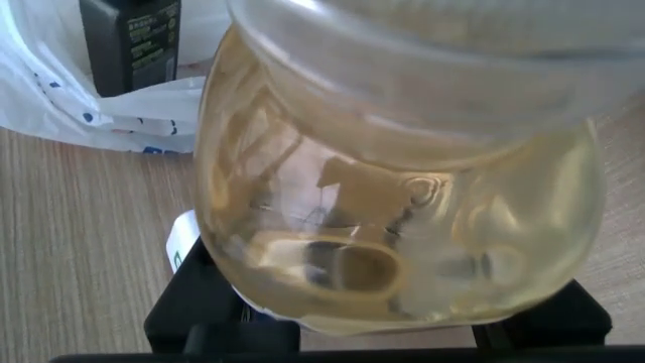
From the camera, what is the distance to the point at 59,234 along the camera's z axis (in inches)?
8.18

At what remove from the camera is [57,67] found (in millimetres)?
190

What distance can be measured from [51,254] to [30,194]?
0.151 feet

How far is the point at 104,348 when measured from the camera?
187 mm

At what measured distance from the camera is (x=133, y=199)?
0.241 metres

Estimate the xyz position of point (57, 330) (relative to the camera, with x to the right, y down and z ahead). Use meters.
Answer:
(-0.147, 0.084, 0.183)

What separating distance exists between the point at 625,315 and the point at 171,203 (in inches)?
14.51

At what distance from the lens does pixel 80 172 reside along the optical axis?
0.234 metres

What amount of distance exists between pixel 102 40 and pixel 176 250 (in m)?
0.163

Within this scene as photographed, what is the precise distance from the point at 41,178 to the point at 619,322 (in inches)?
17.37

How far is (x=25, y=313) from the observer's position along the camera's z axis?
181 millimetres

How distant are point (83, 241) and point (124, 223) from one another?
0.085ft

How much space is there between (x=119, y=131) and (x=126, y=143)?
15mm

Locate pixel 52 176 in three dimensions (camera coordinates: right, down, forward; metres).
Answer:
(-0.185, -0.002, 0.225)

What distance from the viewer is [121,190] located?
24.0 centimetres

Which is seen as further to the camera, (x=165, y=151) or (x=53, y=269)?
(x=165, y=151)

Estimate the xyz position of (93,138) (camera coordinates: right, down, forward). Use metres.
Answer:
(-0.166, -0.030, 0.237)

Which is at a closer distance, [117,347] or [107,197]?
[117,347]

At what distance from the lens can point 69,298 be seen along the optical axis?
192 millimetres

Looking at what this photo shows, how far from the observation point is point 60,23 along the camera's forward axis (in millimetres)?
248

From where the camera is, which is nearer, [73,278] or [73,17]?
[73,278]
